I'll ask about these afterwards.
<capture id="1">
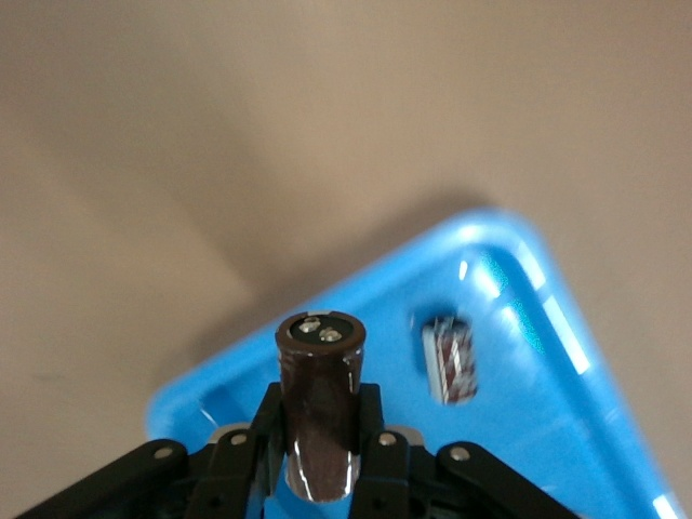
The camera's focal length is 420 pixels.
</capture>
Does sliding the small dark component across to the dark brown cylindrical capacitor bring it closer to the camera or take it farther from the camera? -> closer
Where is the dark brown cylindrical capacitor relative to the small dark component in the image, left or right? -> left
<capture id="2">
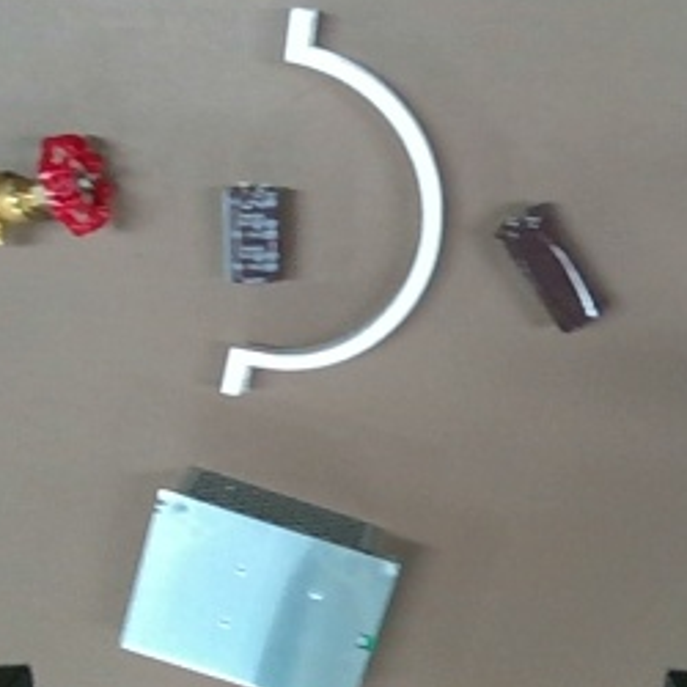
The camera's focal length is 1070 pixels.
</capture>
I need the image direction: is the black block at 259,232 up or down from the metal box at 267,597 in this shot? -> up
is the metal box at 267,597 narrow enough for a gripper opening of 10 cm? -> No.
